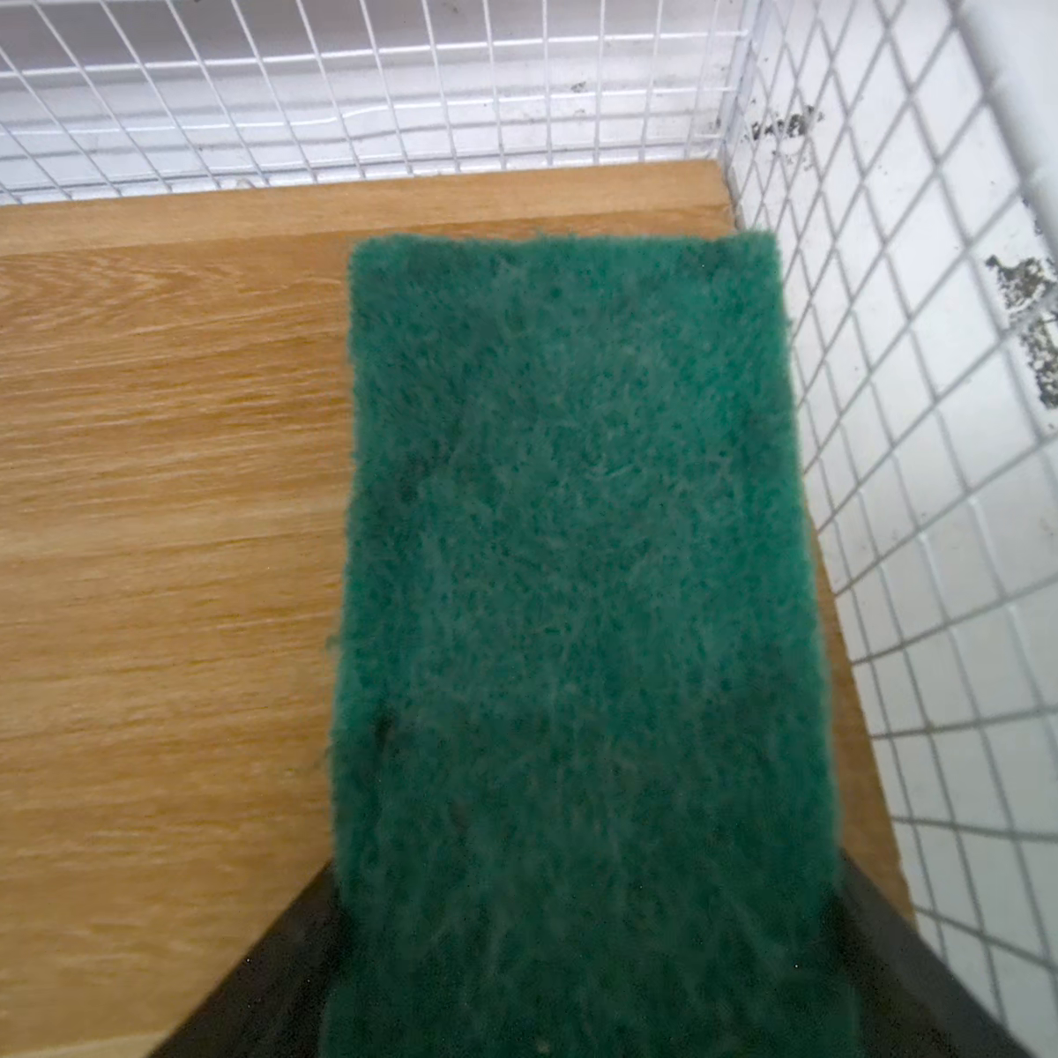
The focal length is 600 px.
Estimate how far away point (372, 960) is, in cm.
7.4
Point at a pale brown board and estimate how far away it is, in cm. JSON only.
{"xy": [48, 394], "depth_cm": 13.0}
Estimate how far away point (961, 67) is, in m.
0.077
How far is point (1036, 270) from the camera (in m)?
0.067
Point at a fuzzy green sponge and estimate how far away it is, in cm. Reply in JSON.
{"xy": [601, 468], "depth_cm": 8.7}
